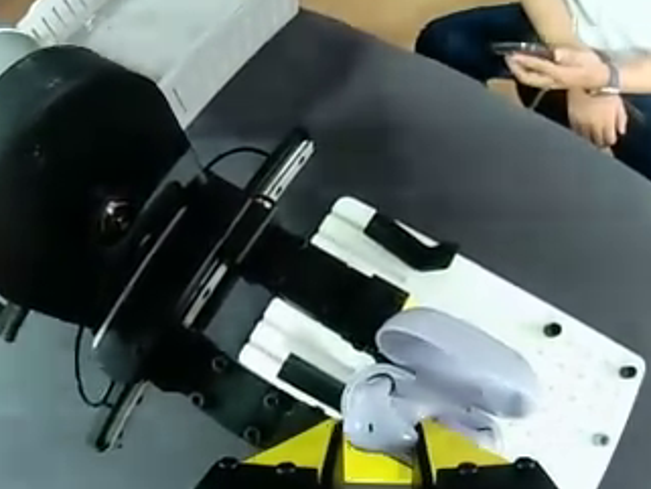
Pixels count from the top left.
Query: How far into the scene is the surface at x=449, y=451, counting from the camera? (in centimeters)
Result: Approximately 8.9 centimeters.
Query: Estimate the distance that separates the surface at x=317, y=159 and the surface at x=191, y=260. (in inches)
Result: It comes to 10.1 inches.
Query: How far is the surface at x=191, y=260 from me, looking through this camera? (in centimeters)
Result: It's about 13.4 centimeters away.
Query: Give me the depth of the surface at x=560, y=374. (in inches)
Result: I'd say 11.2 inches.
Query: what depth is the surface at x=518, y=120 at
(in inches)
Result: It's roughly 14.9 inches from the lens.
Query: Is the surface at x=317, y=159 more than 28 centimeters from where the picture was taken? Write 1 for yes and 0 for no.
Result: 1
